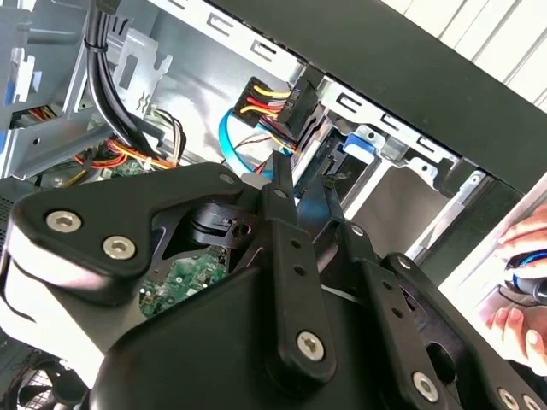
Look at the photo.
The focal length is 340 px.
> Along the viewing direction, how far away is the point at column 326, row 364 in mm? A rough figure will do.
Looks like 62 millimetres.
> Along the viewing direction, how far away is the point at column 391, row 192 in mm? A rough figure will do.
Looks like 299 millimetres.
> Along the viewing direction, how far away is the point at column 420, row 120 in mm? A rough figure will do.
Looks like 160 millimetres.
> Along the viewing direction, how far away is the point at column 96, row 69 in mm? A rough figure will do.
Looks like 194 millimetres.
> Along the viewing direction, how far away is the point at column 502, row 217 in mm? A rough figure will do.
Looks like 178 millimetres.
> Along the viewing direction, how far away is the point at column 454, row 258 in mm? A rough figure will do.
Looks like 189 millimetres.
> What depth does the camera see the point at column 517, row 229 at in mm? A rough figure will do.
Roughly 360 millimetres from the viewpoint.
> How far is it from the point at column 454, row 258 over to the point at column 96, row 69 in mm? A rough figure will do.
About 231 millimetres.
